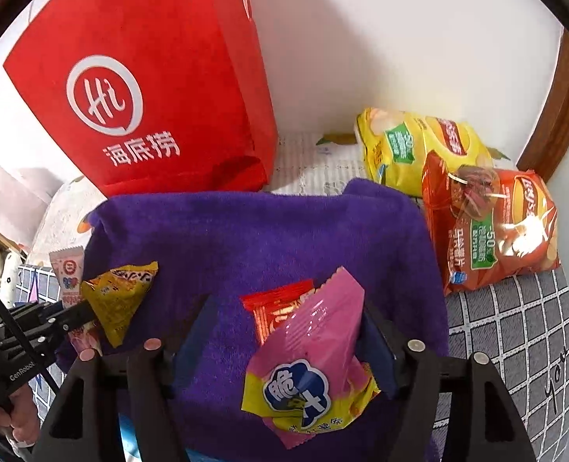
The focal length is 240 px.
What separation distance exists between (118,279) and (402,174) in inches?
10.78

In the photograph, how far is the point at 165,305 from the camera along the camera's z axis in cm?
19.5

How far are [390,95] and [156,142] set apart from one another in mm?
271

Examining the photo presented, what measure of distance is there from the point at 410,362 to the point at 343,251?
13.1cm

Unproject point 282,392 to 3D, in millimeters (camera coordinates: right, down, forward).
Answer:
(-1, 73, 91)

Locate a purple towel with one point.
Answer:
[260,233]

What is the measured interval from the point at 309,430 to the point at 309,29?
1.074 feet

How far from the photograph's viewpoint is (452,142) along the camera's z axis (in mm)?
197

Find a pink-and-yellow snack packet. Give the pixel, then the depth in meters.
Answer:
[314, 355], 0.090 meters

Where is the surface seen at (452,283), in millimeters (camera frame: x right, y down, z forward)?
(133, 40, 153)

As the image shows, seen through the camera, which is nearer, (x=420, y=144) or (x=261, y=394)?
(x=261, y=394)

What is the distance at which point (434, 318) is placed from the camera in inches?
5.12

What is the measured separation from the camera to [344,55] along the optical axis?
21.3 cm

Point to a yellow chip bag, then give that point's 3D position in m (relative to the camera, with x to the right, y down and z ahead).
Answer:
[416,148], at (0.126, -0.079, 0.196)

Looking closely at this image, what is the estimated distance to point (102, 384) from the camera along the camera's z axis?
51 millimetres

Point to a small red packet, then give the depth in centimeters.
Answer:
[276, 308], 16.7 centimeters

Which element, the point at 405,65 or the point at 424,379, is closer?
the point at 424,379

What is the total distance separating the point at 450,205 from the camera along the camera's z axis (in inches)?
6.22

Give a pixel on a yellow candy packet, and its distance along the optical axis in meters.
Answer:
(119, 293), 0.166 meters

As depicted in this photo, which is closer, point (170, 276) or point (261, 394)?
point (261, 394)

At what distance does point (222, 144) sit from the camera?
0.185 metres

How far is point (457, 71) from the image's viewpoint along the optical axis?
0.641 ft

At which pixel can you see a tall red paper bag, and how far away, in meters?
(154,85), 0.130 meters
